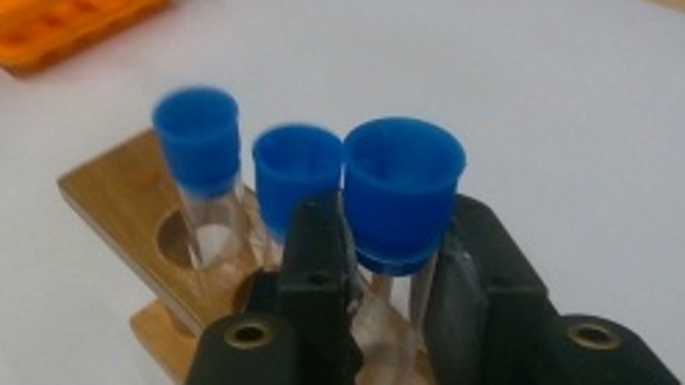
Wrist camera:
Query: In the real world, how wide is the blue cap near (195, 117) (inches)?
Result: About 0.6 in across.
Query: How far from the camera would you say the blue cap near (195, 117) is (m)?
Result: 0.116 m or so.
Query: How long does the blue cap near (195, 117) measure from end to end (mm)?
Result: Maybe 21 mm.
